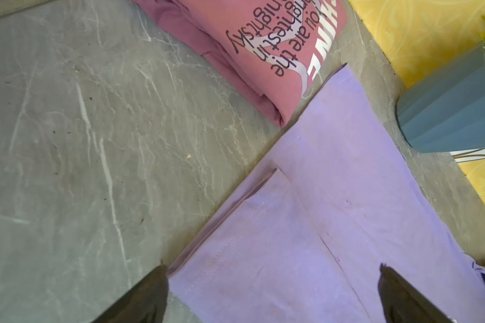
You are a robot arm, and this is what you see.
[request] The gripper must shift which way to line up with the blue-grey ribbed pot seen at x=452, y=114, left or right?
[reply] Pretty sure it's right.
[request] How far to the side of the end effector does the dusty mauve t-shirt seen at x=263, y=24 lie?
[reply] About 0.7 cm to the left, I think.
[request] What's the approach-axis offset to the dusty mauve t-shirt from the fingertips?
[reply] 19.0 cm in the pointing direction.
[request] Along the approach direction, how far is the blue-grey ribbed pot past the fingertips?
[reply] Roughly 21.6 cm.
